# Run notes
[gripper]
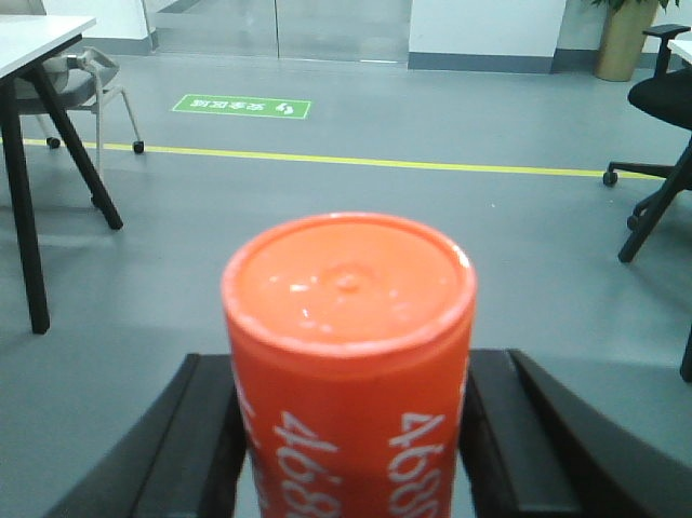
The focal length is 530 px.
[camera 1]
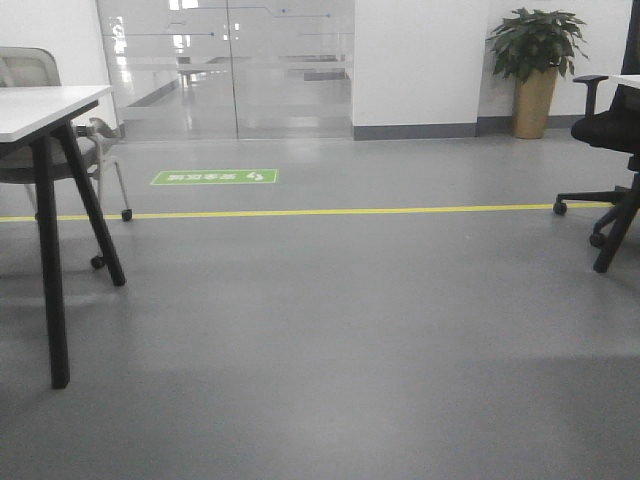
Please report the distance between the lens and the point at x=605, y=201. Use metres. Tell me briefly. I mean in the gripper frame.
2.25 m.
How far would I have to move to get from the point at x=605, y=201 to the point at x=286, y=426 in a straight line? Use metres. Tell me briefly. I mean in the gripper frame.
Close to 2.44 m.
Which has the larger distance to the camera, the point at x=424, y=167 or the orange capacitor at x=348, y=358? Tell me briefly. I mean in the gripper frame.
the point at x=424, y=167
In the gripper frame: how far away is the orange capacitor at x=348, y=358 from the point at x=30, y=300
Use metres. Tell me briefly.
They're about 1.71 m apart.
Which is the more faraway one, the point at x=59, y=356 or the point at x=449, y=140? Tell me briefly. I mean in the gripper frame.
The point at x=449, y=140 is the more distant one.
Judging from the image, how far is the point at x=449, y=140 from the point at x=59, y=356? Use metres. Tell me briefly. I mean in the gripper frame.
Straight line: 1.99 m.
